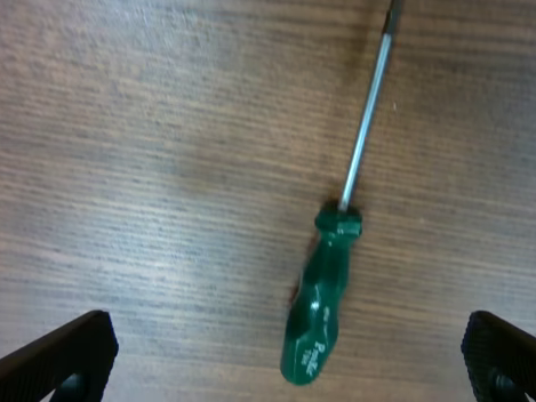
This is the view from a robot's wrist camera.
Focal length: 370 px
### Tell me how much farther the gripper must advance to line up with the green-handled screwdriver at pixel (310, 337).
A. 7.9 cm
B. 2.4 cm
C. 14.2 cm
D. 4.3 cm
B

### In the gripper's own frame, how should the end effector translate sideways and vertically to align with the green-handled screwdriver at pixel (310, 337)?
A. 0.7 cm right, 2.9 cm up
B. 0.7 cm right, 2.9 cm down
B

